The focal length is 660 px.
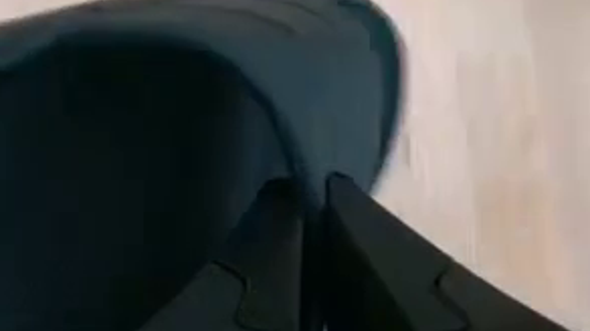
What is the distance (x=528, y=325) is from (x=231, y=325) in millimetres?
27

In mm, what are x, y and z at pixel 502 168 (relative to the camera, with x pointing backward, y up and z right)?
(-378, -1, 115)

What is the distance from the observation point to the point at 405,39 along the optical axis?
35.5 centimetres

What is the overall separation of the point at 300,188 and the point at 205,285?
32 mm

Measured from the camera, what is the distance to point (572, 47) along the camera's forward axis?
15.44 inches

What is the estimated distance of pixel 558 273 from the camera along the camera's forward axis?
39.1cm

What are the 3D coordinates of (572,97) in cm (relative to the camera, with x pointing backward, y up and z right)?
(-39.3, 4.1, 16.2)

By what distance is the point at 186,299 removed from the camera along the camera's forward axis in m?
0.067

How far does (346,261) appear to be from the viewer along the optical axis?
0.083 meters

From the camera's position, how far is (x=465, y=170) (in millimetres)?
370

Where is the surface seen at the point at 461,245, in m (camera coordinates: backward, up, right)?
(-0.370, -0.042, 0.090)

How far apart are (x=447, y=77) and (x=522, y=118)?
53 mm

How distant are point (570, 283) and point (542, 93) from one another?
0.359 ft

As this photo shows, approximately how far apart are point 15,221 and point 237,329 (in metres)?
0.183

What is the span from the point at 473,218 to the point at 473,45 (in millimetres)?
96

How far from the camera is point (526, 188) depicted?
383 millimetres

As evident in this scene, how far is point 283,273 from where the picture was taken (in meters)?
0.073

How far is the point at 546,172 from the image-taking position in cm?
38.7
